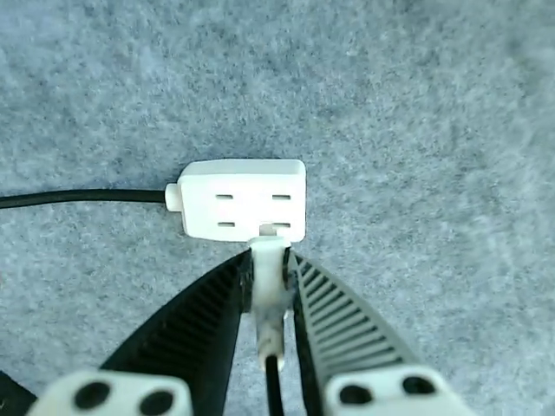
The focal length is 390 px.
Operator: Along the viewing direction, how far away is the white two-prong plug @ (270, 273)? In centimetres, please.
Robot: about 12.9 cm
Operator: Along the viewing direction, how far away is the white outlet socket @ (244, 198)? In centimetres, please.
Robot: about 15.2 cm
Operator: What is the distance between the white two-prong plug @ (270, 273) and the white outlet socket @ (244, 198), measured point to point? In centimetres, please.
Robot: about 3.6 cm
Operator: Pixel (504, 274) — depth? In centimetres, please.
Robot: about 19.4 cm
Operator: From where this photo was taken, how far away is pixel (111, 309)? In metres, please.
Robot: about 0.195 m
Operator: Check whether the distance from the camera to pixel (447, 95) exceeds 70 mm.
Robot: yes
